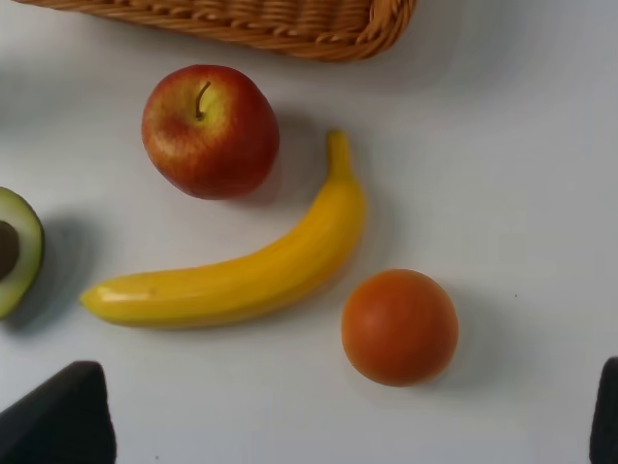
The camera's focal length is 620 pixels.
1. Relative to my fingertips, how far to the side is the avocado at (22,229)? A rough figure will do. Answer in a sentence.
I need to move sideways to line up with the avocado at (22,229), and the move is 7 in left.
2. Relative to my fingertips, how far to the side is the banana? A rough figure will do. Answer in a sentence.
I need to move sideways to line up with the banana, and the move is 2 in left.
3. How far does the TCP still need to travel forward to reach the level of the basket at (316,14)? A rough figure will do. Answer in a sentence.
The forward offset of the basket from the gripper's fingertips along the approach axis is 13 in.
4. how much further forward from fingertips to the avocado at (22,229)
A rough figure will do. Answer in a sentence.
Measured along the approach axis, the fingertips are short of the avocado at (22,229) by 10 in.
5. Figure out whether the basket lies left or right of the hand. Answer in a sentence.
Relative to the end effector, the basket falls on the left.
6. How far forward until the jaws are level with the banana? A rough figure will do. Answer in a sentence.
Looking down the gripper's axis, the fingertips are behind the banana by 9 in.
